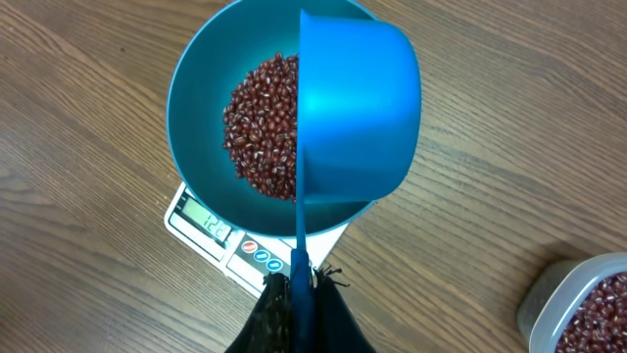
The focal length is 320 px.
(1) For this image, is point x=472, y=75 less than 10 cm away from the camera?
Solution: No.
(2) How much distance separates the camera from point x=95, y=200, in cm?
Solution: About 34.1 cm.
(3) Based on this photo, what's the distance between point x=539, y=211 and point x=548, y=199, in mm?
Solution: About 13 mm.
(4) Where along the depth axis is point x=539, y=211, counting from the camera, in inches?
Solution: About 10.9 in.
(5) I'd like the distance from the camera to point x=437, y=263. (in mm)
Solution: About 287 mm.
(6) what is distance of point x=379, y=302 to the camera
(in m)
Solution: About 0.294 m.
